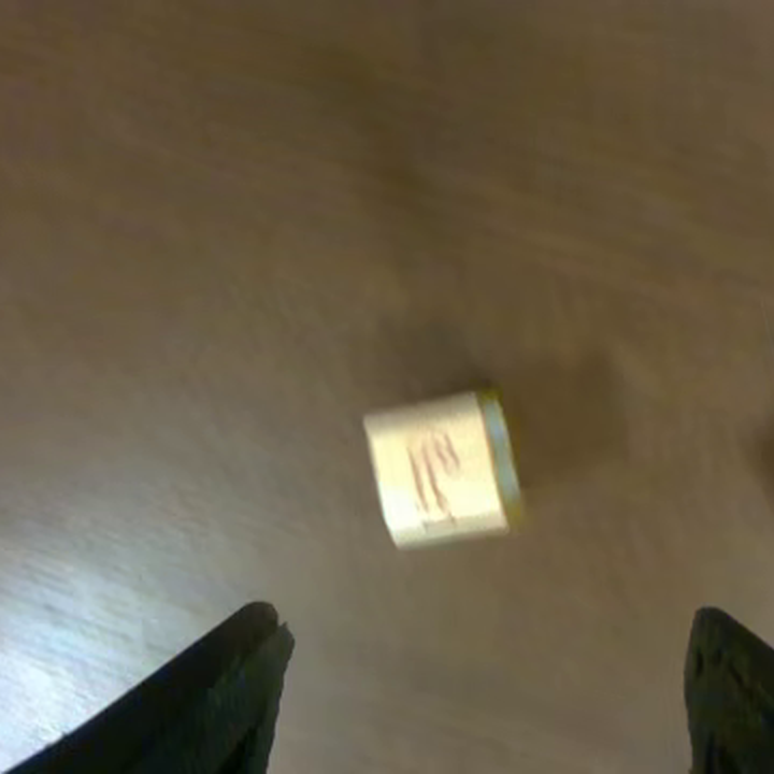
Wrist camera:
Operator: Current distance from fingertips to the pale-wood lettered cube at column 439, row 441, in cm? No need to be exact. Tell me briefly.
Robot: 8cm.
